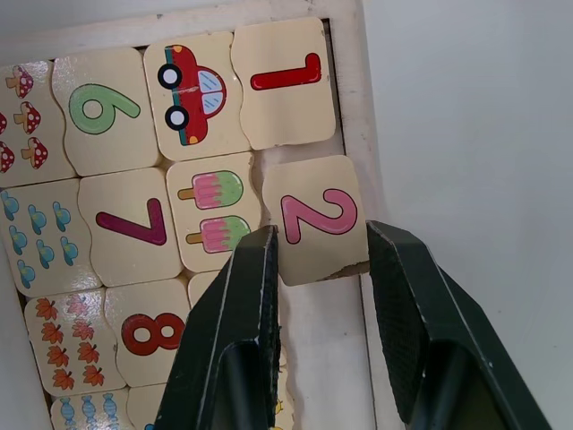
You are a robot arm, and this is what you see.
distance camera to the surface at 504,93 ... 10.5 cm
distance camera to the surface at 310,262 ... 9.9 cm
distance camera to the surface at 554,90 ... 10.5 cm
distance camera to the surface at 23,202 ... 10.8 cm
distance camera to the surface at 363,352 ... 11.7 cm
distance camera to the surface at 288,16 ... 10.0 cm
